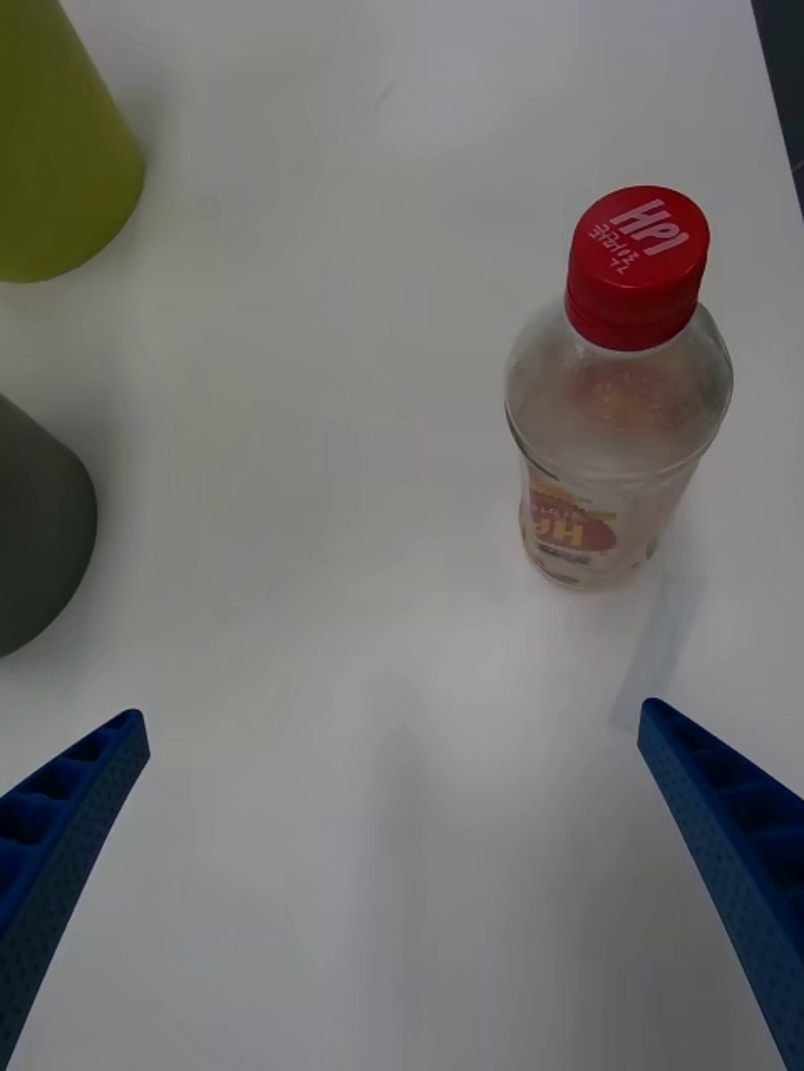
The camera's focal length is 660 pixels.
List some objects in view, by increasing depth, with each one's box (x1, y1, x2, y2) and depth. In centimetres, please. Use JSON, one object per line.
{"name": "plastic bottle with red cap", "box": [506, 186, 734, 587], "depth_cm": 17.7}
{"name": "olive green cup", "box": [0, 0, 144, 283], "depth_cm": 42.9}

